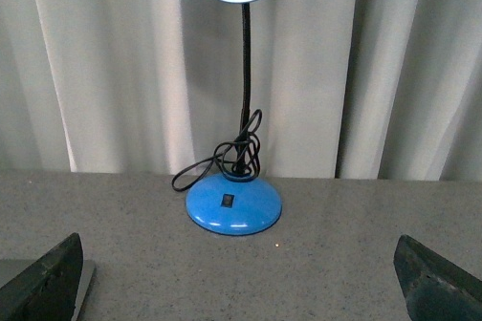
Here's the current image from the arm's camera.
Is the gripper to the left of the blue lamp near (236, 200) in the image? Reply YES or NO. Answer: YES.
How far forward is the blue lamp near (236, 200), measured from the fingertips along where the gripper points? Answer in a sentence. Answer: The along-axis distance from the fingertips to the blue lamp near (236, 200) works out to 352 millimetres.
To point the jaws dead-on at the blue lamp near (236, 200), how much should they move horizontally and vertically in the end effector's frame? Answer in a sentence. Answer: The in-plane displacement from the gripper axis to the blue lamp near (236, 200) amounts to 41 millimetres to the right and 243 millimetres down.
